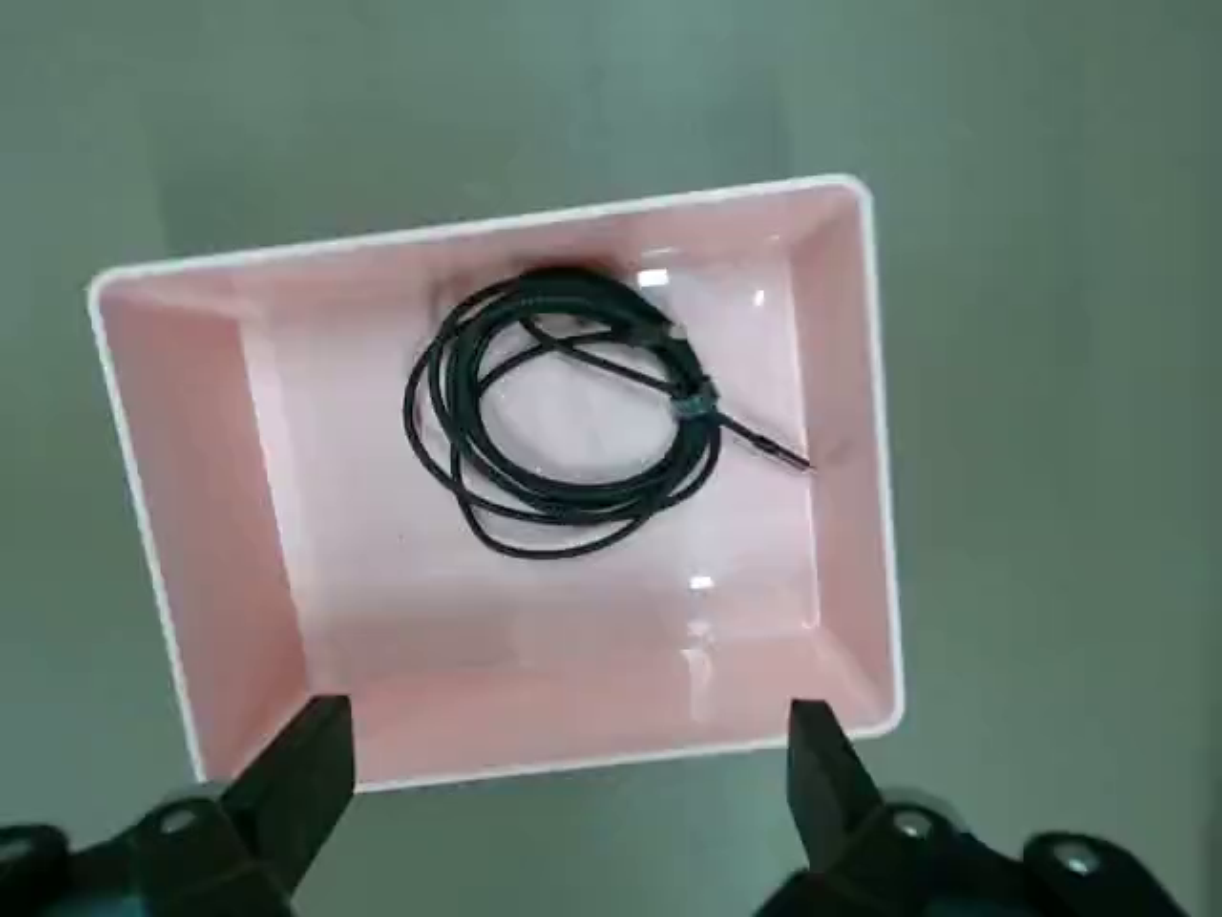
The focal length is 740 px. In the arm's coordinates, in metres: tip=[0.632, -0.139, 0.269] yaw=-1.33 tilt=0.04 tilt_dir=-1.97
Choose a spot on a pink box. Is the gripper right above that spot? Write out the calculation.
Pink box: at (316, 564)
Going straight down, the gripper lands at: (591, 494)
Error right in the picture ≈ -0.158 m
Error up in the picture ≈ -0.043 m
Picture right, in the arm's axes = (cos(yaw), sin(yaw)) = (cos(-1.33), sin(-1.33)) = (0.238, -0.971)
Picture up, in the arm's axes = (-sin(yaw), cos(yaw)) = (0.971, 0.238)
Move = error right · picture right + error up · picture up = -0.158 · (0.238, -0.971) + (-0.043) · (0.971, 0.238) = (-0.079, 0.143) m
Target = tip + move = (0.632, -0.139) + (-0.079, 0.143) = (0.553, 0.004) m
Length of the move = √((-0.079)² + 0.143²) = 0.163 m
Lined up (within 0.02 m)? 0.163 ≥ 0.02, so no
